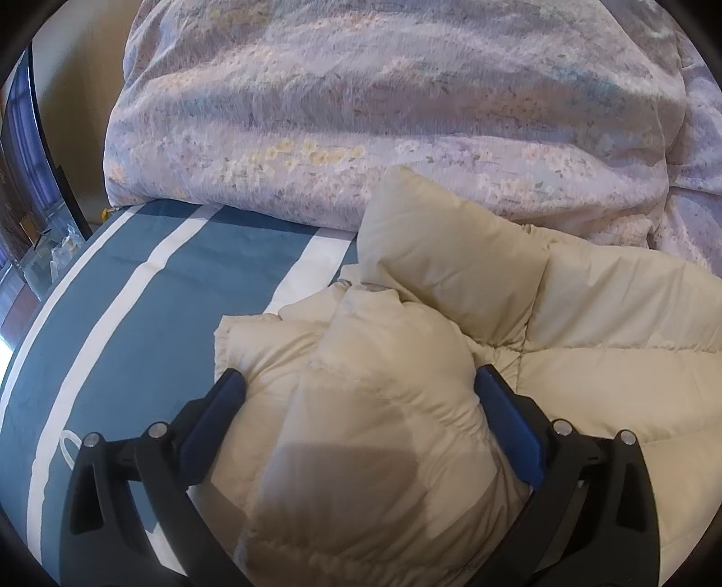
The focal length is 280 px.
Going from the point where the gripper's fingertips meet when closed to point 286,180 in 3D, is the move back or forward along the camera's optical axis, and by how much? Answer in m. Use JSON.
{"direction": "forward", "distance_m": 0.037}

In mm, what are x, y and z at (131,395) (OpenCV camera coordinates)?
(-131, 59, 111)

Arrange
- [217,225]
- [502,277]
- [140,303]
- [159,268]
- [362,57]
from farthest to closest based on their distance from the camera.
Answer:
[217,225] > [159,268] > [140,303] > [362,57] > [502,277]

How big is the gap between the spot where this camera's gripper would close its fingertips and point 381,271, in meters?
0.05

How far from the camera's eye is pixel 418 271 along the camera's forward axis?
0.11 m

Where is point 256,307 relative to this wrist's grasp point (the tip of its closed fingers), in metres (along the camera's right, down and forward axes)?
(-0.059, -0.027, 0.022)

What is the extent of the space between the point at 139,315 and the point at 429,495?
0.19 metres

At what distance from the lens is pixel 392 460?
6.9 centimetres

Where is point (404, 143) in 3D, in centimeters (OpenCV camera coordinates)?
(2.8, -9.3, 15.3)

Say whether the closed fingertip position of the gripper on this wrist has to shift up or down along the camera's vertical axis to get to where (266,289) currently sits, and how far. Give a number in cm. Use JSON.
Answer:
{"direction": "up", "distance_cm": 3.7}

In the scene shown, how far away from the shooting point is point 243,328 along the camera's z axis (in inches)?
4.22

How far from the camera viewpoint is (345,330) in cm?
9.3

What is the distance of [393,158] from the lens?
15.4cm

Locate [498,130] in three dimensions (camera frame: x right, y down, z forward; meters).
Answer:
(0.086, -0.101, 0.134)

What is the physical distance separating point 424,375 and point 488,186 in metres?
0.12

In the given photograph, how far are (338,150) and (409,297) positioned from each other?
0.364 feet

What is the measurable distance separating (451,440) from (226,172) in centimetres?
21.1

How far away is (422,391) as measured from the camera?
0.08 metres

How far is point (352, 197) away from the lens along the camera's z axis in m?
0.16

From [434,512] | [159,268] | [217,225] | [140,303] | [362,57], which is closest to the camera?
[434,512]

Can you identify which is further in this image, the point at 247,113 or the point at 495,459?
the point at 247,113

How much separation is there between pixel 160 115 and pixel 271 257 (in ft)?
0.58

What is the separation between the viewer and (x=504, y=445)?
7.5cm

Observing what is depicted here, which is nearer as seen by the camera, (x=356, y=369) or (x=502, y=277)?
(x=356, y=369)

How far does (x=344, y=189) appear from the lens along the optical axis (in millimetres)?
162

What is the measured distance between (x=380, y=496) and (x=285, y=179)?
17.7 cm

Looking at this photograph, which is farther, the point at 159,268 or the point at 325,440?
the point at 159,268
